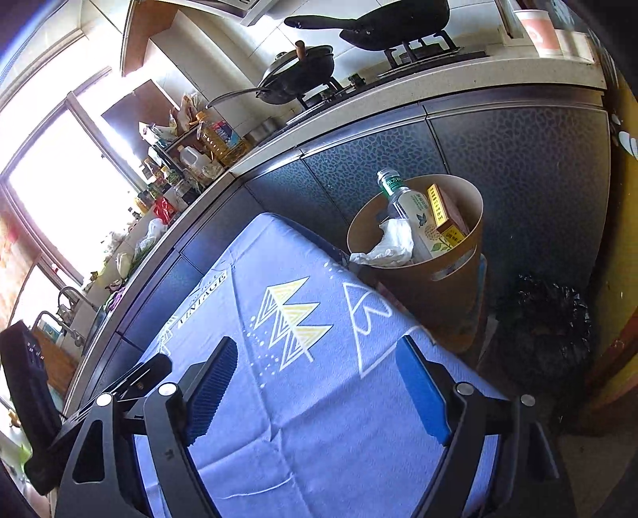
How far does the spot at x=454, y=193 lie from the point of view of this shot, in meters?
0.332 m

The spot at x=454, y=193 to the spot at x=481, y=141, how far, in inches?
4.9 in

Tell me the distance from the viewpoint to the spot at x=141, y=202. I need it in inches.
42.3 in

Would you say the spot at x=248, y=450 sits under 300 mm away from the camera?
Yes

